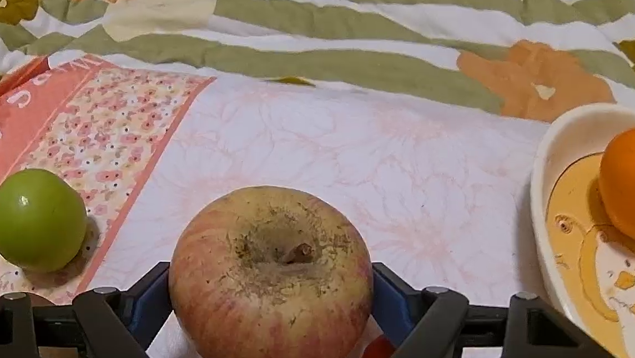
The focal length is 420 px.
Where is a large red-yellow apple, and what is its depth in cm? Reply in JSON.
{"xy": [270, 307], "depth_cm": 10.2}
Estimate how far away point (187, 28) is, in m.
0.712
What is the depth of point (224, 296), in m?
0.104
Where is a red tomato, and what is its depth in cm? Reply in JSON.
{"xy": [376, 354], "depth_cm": 13.4}
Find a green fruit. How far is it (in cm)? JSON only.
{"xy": [37, 221], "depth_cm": 17.6}
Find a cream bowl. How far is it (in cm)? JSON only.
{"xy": [545, 174], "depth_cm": 17.4}
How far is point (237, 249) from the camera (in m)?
0.112
